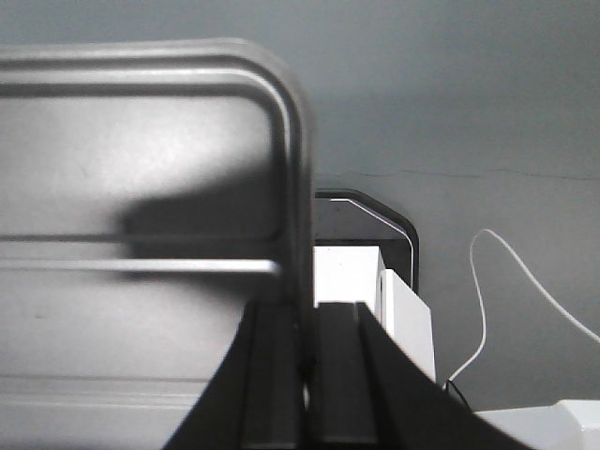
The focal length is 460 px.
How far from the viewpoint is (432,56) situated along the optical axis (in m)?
0.914

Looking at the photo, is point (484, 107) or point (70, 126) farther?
point (484, 107)

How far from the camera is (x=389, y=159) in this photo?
958 millimetres

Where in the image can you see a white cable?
[481, 299]

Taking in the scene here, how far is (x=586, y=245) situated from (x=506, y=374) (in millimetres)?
602

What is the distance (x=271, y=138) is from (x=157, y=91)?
0.032 metres

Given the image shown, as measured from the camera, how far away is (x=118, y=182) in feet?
0.429

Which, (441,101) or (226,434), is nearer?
(226,434)

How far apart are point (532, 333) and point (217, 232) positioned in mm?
1116

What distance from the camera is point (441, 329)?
146.3 centimetres

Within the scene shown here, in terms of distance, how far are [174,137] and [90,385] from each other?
10.1 centimetres

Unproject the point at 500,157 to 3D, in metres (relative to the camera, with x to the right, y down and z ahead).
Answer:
(0.401, -0.104, 0.918)

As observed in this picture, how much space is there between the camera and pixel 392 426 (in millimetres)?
72

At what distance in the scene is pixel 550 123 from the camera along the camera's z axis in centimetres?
92.8

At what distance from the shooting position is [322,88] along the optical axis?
98.0cm

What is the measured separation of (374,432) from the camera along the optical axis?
0.261 ft

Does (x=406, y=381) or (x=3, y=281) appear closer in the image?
(x=406, y=381)

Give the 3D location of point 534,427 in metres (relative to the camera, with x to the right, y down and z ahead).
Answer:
(0.264, 0.245, 0.515)
